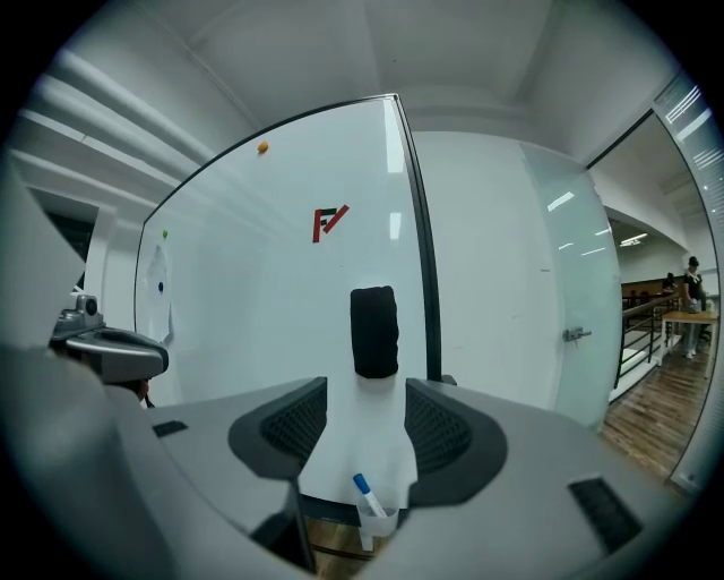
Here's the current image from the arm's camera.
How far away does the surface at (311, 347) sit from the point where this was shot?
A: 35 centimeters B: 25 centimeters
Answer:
B
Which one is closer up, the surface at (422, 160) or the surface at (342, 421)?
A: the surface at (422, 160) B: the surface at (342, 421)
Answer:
B
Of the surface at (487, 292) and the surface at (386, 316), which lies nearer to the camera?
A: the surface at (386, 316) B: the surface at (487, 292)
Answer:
A
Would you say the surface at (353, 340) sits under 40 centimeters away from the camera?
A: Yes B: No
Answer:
A
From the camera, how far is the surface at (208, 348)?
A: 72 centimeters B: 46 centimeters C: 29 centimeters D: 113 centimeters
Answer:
C
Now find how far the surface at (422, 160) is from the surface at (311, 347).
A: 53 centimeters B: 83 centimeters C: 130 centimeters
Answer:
C
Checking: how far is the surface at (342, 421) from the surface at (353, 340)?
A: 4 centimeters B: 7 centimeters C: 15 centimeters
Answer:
C
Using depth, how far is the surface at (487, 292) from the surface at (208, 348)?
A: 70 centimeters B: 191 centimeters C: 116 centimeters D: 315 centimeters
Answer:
C
